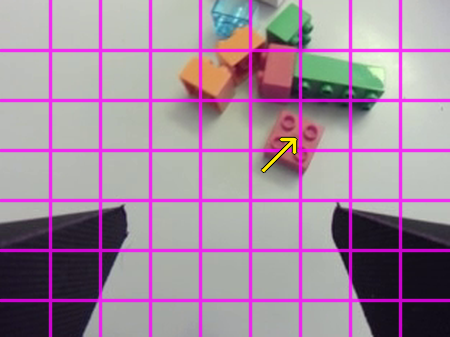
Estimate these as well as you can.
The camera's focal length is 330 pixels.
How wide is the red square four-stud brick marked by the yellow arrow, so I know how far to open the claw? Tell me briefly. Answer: Roughly 0.031 m.
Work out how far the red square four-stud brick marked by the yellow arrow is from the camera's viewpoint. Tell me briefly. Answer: Around 0.210 m.
